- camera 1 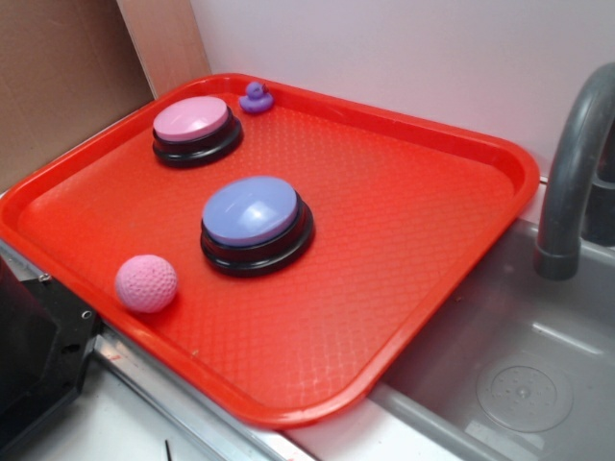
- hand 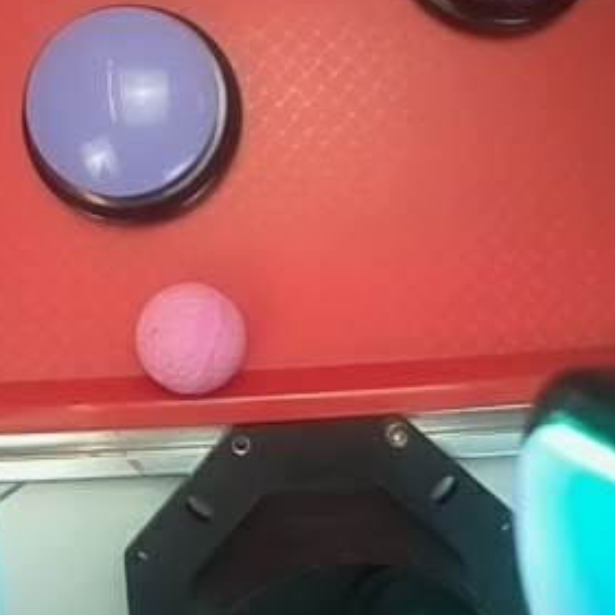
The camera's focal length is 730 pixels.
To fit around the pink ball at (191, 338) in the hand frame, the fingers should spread 3.9 cm.
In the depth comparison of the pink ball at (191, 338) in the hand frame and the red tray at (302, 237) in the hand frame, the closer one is the pink ball.
